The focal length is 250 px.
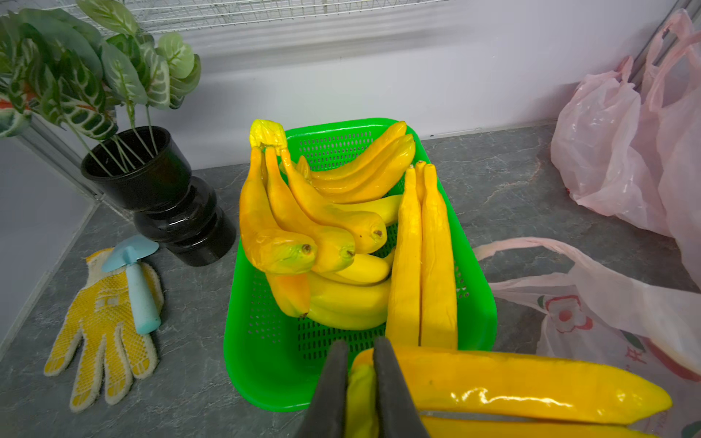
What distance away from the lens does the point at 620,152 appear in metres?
0.356

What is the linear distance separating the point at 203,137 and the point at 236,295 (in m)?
0.393

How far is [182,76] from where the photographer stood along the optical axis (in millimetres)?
280

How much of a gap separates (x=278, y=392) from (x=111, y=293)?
0.335 m

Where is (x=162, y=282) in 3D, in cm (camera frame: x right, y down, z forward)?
(-29.8, 9.7, 38.3)

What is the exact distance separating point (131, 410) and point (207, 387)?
0.280 ft

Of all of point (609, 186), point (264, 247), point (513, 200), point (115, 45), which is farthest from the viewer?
point (513, 200)

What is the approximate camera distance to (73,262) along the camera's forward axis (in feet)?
1.354

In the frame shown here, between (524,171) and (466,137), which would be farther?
(466,137)

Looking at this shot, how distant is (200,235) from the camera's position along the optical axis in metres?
0.360

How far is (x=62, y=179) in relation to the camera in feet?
1.603

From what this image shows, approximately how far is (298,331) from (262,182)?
0.188 metres

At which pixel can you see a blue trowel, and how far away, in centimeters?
[138, 288], 34.3 centimeters

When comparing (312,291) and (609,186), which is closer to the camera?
(312,291)

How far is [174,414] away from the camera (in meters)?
0.285

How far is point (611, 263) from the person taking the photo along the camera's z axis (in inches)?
14.37

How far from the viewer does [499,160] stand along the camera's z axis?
504 millimetres

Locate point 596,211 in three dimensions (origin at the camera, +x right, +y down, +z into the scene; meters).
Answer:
(0.376, -0.006, 0.380)
